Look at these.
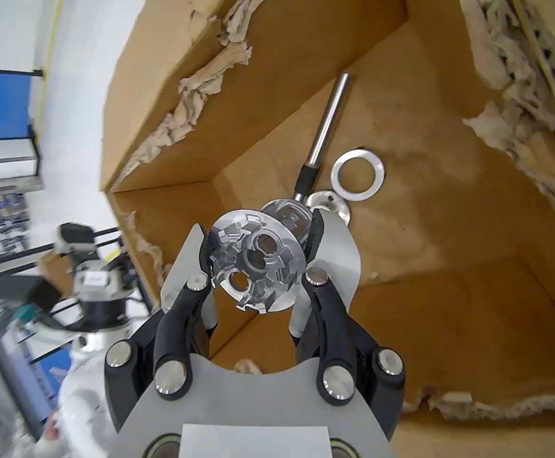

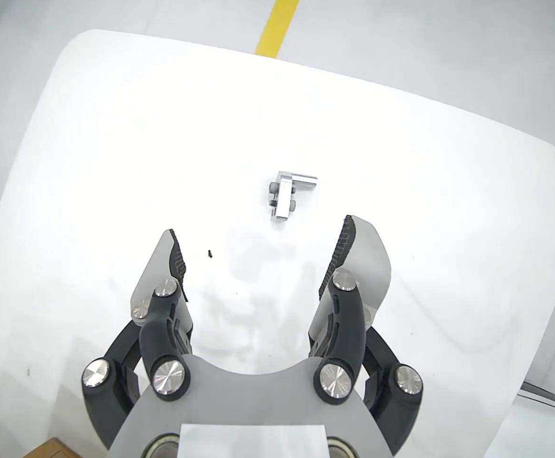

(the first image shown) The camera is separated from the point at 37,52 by two hundred ten centimetres.
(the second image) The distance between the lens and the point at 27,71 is one hundred nine centimetres.
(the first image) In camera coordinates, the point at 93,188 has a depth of two hundred thirty-two centimetres.
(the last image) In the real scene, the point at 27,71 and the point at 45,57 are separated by fifteen centimetres, point to point.
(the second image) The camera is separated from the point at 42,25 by one hundred ten centimetres.
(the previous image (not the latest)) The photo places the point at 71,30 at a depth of one hundred seventy centimetres.
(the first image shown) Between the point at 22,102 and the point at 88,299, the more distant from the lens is the point at 22,102.
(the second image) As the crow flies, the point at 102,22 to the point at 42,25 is fifty centimetres.
